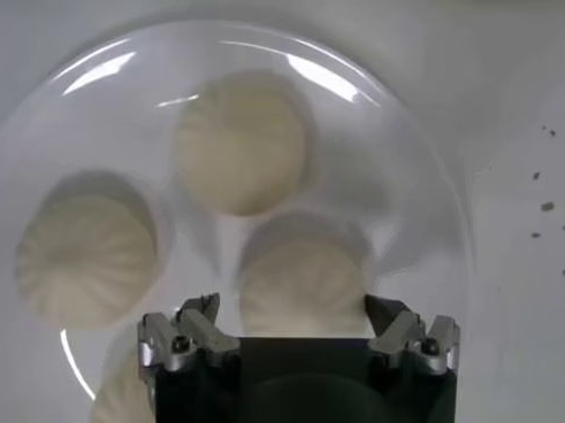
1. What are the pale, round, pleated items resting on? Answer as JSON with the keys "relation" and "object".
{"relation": "on", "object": "plate"}
2. camera to the back baozi at <299, 282> distance pls
9.2 in.
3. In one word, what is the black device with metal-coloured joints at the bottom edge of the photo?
Gripper
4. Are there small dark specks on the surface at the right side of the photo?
Yes, there are several.
